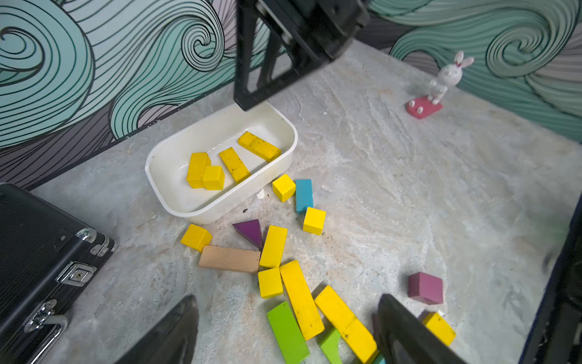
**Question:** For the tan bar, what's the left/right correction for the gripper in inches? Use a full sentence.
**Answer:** Measured sideways from the fingers, the position of the tan bar is 4.0 inches left.

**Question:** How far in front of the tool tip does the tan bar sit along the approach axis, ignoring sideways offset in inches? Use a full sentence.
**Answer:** To be level with the tan bar, the gripper must still advance 6.5 inches.

